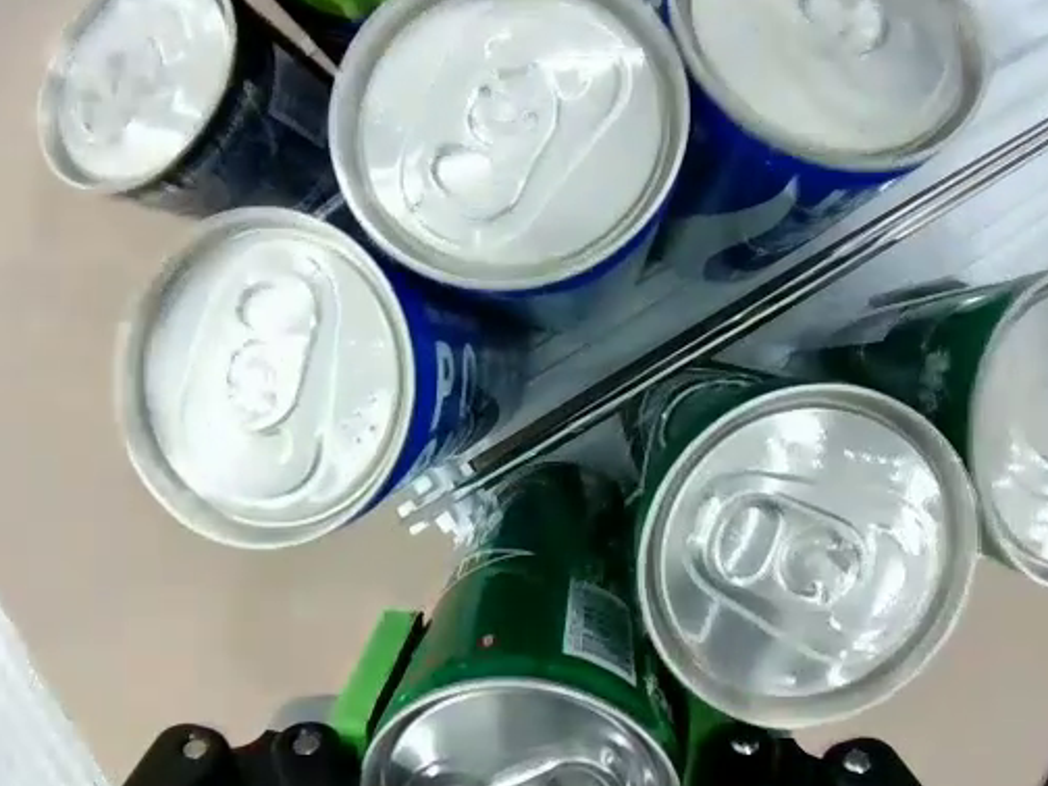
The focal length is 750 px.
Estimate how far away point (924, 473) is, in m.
0.10
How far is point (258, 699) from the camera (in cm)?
27.1
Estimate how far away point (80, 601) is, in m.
0.28
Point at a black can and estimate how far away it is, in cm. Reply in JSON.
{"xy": [181, 105], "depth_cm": 12.3}
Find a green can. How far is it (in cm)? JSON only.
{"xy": [522, 753], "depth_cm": 9.5}
